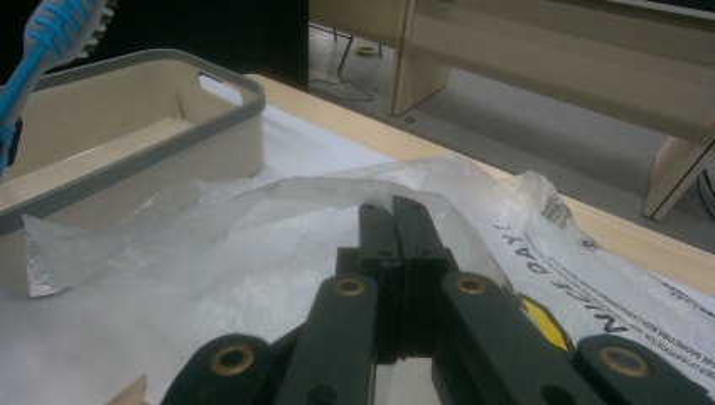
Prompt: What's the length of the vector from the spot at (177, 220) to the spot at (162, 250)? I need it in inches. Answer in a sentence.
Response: From the spot at (177, 220) to the spot at (162, 250) it is 1.1 in.

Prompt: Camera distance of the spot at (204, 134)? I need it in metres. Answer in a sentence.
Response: The spot at (204, 134) appears at a camera distance of 0.315 m.

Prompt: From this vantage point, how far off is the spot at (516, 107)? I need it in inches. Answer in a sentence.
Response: From the lens, the spot at (516, 107) is about 82.6 in away.

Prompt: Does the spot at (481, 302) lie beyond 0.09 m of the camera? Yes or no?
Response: no

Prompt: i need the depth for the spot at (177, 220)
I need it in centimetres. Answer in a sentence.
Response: The spot at (177, 220) is at a depth of 29.3 cm.

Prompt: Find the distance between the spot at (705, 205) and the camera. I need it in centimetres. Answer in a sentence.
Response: The spot at (705, 205) has a depth from the camera of 150.2 cm.

